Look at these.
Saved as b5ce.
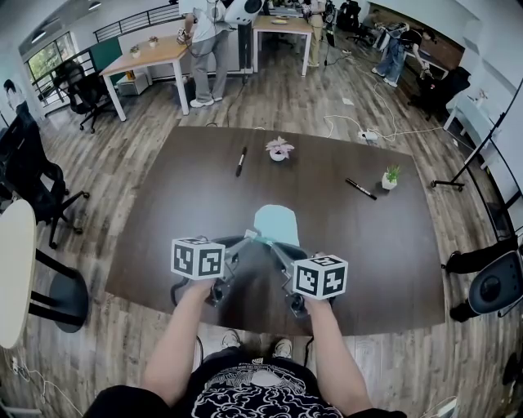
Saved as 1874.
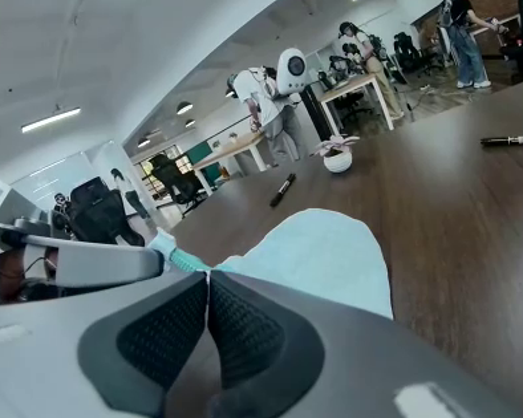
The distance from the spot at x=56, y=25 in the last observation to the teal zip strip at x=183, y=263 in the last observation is 3.66 m.
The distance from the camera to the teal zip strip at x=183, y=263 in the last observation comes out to 0.14 m.
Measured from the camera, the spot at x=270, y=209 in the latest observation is 0.46 m away.
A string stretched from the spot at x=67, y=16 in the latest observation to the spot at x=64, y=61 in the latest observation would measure 0.99 m.
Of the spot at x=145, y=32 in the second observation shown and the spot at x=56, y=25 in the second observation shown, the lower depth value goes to the spot at x=56, y=25 in the second observation shown.
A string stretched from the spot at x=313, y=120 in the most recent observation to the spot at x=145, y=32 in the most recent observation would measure 3.17 m.
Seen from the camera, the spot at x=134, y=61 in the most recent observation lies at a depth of 2.61 m.
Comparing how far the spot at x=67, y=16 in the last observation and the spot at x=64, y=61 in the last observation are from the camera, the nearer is the spot at x=67, y=16 in the last observation.
